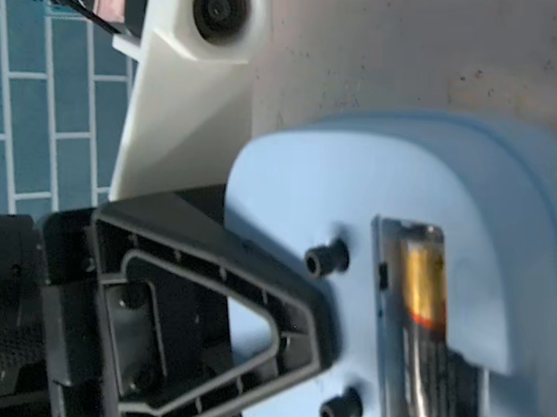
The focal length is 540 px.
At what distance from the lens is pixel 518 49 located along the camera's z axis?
221mm

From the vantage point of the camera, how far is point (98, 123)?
0.670 meters

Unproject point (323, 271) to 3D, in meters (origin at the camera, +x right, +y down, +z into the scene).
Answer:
(0.010, 0.012, 0.113)

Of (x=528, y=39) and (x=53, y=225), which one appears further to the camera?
(x=528, y=39)

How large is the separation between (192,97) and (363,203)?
0.082 metres

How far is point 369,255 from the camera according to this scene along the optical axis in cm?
10.7

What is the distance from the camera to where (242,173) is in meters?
0.137

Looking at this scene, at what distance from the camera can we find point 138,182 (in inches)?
6.91

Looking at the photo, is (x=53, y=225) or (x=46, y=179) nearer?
(x=53, y=225)

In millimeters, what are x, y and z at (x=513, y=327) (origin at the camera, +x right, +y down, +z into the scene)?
(37, 17, 82)

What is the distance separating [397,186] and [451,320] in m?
0.024

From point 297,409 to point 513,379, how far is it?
60mm

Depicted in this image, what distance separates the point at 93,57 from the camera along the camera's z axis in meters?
0.650

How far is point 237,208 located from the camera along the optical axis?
14.2 cm

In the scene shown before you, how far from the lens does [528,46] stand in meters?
0.216

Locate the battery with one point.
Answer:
(423, 365)

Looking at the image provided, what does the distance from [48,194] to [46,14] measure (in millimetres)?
185

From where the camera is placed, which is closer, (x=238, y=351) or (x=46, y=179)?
(x=238, y=351)
